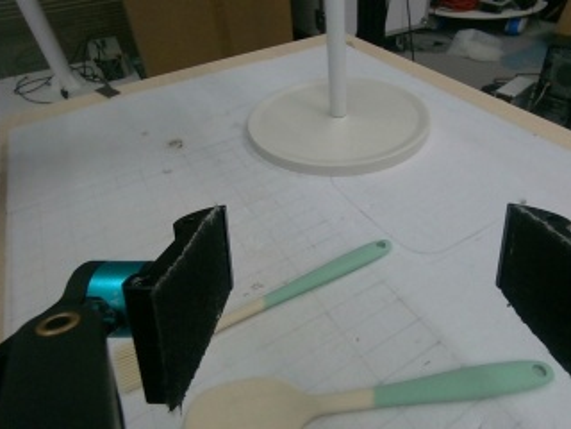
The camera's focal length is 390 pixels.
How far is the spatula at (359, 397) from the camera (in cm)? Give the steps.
Physical size ≈ 20.1 cm
Edges: (190, 408), (543, 386)
Size in pixels = √((543 - 190)² + (408 - 386)²) = 354 px
Distance = focal length · physical size / size in pixels = 390 · 20.1 / 354 = 22.1 cm
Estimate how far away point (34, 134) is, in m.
0.476
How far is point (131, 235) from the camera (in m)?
0.331
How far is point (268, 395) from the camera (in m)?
0.222
